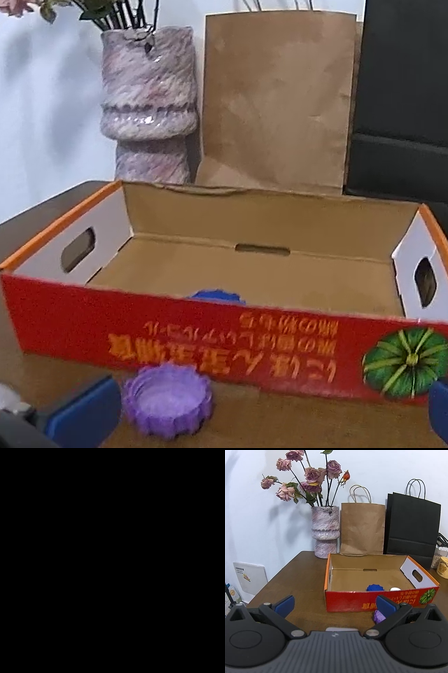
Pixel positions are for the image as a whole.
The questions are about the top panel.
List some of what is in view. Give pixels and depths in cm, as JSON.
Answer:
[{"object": "purple ridged cap", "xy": [166, 398], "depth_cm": 27.1}]

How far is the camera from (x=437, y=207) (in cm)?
49.1

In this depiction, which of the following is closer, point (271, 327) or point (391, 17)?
point (271, 327)

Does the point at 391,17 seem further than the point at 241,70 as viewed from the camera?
No

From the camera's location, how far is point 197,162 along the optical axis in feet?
2.332

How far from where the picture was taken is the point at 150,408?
0.264m

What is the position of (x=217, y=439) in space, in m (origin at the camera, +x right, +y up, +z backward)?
(-0.006, -0.129, -0.265)

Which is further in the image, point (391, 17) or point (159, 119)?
point (159, 119)

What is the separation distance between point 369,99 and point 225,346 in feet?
1.081

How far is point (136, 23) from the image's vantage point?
0.596 meters

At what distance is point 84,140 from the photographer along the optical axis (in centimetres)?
80.0

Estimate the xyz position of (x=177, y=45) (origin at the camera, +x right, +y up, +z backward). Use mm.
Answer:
(-64, 230, -580)

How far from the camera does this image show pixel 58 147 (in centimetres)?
83.0

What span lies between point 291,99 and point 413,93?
155mm

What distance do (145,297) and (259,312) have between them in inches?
2.84

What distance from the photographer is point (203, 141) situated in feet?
2.163

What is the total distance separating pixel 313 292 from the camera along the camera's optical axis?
1.422ft

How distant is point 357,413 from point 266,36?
46.1 cm
